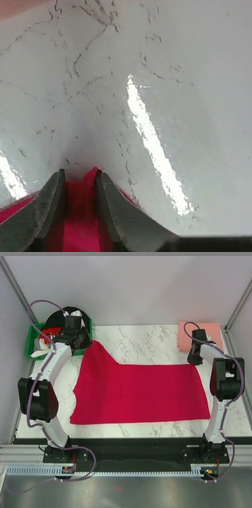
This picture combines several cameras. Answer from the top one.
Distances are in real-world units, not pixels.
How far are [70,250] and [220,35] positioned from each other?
0.120 meters

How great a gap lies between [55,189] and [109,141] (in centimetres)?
4.1

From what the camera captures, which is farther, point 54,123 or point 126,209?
point 54,123

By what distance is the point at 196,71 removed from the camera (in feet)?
0.476

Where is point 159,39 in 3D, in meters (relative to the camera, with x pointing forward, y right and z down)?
(0.139, 0.013, -0.036)

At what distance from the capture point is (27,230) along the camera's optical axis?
7.9 cm

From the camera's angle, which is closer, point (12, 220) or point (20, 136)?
point (12, 220)

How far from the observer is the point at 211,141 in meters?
0.156

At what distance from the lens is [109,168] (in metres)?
0.153

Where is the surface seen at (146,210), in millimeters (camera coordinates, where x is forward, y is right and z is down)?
(162, 10, 42)

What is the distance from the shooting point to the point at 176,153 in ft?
0.509

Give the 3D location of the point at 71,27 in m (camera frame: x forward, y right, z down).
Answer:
(0.133, -0.023, -0.041)

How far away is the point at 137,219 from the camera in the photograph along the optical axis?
3.58 inches

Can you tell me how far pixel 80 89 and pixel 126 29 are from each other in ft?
0.104

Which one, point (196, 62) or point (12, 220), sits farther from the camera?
point (196, 62)

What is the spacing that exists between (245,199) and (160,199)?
0.043 metres

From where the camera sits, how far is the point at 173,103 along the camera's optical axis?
14.8cm

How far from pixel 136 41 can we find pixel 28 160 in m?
0.072

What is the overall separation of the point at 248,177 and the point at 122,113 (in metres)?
0.070

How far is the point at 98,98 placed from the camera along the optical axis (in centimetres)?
14.3

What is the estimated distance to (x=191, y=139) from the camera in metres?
0.154
